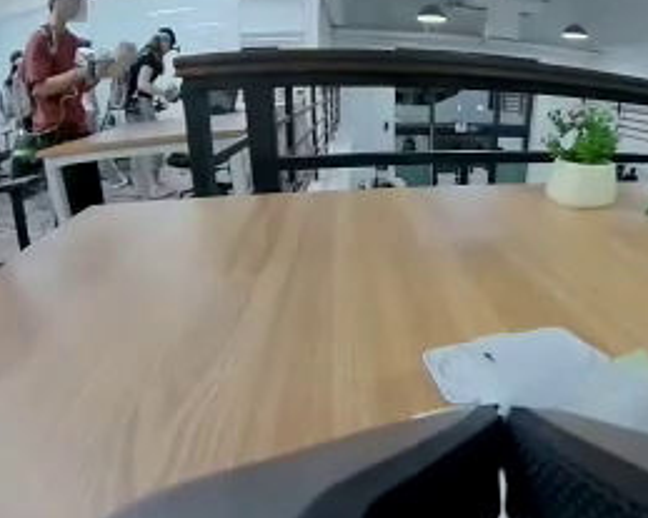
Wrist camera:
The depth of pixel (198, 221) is 611 millimeters.
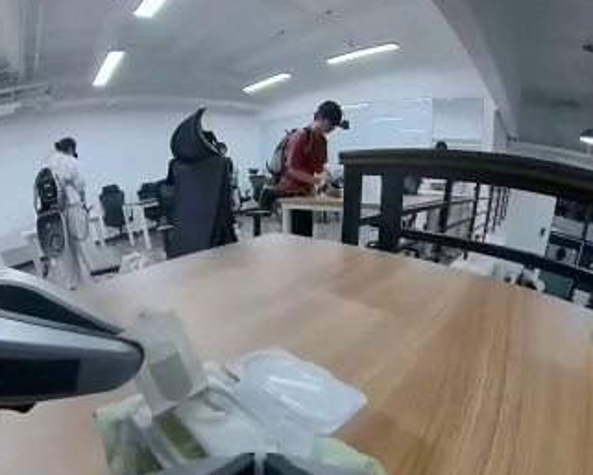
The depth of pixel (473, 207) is 2801 millimeters.
